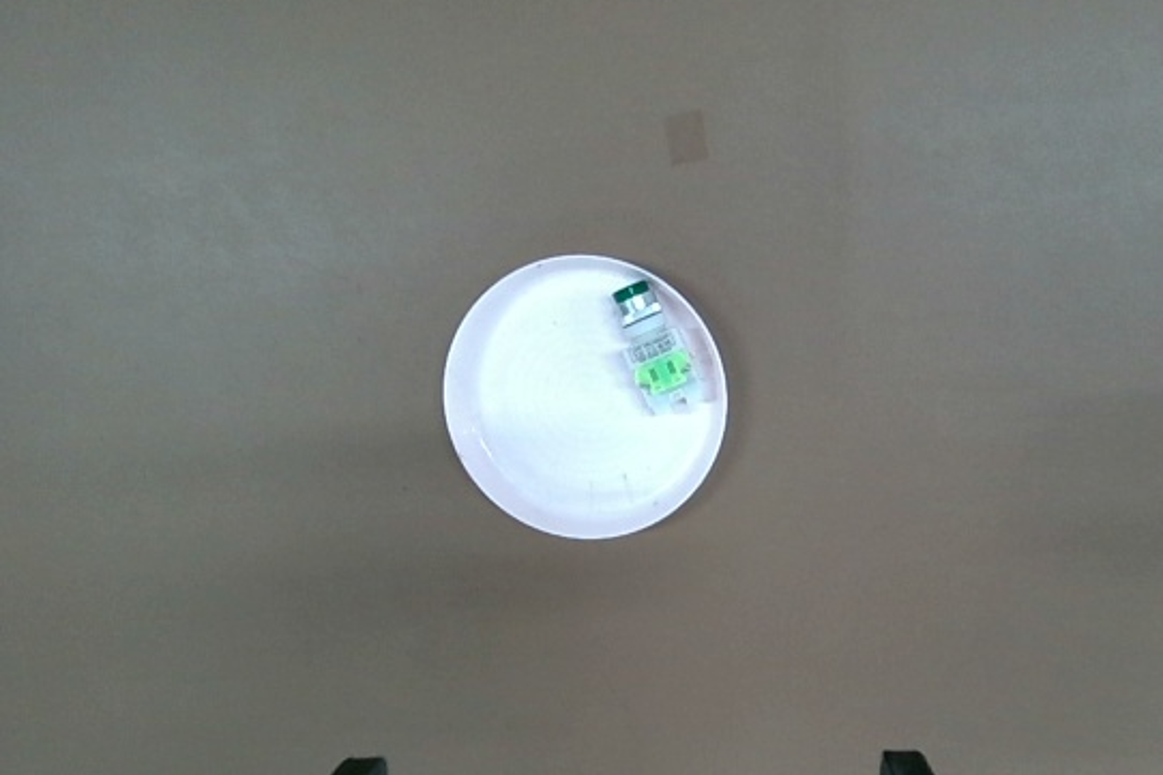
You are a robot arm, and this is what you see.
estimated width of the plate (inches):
7.4
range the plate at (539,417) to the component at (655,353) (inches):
3.7
